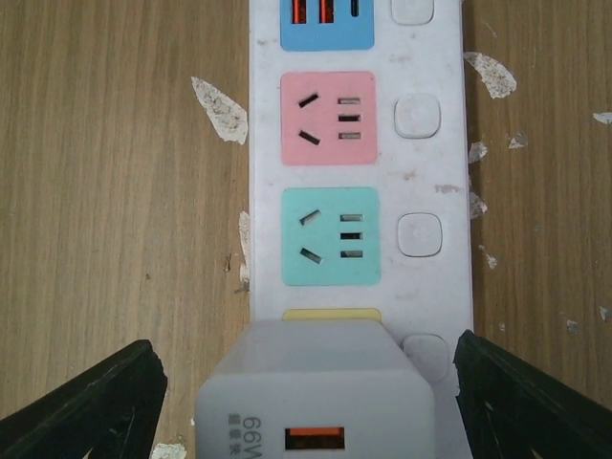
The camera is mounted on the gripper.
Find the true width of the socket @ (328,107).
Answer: 0.034 m
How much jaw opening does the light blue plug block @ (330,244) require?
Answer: 0.033 m
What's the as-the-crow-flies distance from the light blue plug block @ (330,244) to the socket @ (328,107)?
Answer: 0.048 m
